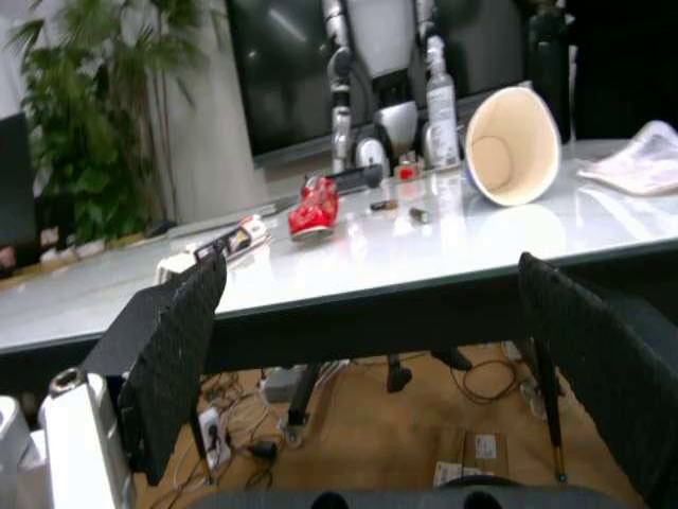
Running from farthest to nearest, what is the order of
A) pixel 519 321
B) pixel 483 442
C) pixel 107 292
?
pixel 483 442, pixel 107 292, pixel 519 321

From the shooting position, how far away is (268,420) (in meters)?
1.628

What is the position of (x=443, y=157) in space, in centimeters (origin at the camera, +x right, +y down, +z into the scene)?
(24.5, -16.0, 75.7)

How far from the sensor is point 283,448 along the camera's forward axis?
1.452 meters

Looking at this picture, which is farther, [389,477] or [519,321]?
[389,477]

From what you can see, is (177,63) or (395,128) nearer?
(395,128)

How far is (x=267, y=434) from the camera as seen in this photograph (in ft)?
5.056

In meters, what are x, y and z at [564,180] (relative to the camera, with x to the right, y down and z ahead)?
(0.282, -0.067, 0.413)

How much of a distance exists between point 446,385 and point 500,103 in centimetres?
138.8

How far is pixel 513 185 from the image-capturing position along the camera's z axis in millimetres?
393

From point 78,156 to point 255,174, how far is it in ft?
4.194

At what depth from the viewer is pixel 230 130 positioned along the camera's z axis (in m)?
2.790

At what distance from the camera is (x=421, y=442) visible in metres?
1.316

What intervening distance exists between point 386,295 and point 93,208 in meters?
2.855

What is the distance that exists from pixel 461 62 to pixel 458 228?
223.3 centimetres

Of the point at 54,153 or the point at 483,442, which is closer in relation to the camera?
the point at 483,442

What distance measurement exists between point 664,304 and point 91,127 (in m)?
2.818

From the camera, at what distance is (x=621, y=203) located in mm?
286

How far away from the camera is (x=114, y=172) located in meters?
2.571

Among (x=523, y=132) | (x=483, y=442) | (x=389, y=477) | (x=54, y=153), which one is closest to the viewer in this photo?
(x=523, y=132)

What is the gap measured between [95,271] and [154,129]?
8.189 feet

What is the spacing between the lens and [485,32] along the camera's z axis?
2171 millimetres

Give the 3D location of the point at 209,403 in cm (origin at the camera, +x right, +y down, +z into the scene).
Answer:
(-66.6, 60.3, 184.1)
